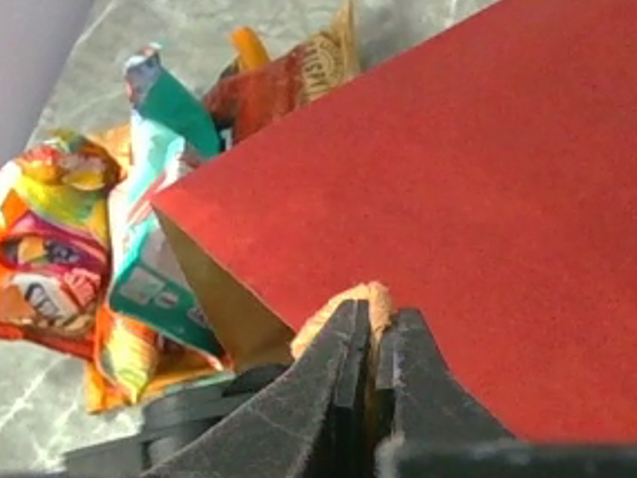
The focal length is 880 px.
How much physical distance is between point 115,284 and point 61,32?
41.4 centimetres

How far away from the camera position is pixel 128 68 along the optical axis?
1.569ft

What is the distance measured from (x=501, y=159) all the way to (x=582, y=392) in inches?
3.67

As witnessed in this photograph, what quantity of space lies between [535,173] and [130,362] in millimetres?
331

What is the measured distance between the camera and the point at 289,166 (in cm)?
29.8

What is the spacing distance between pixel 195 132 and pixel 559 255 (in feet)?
0.880

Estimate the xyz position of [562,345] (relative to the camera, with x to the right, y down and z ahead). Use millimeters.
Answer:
(68, 30, 241)

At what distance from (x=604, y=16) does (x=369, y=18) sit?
251 mm

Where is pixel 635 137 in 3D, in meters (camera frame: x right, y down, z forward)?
(0.111, -0.036, 0.297)

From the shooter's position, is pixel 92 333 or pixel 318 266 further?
pixel 92 333

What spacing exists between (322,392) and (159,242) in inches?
14.39

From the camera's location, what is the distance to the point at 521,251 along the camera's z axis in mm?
265

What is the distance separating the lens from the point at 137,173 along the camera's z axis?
1.568 feet

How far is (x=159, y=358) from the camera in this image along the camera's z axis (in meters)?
0.592

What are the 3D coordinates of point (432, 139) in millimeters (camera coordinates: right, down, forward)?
(40, -35, 304)

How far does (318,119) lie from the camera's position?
316mm

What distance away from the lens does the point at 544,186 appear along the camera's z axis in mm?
283

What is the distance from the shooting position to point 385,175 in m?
0.292

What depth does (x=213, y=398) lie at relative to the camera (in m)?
0.292
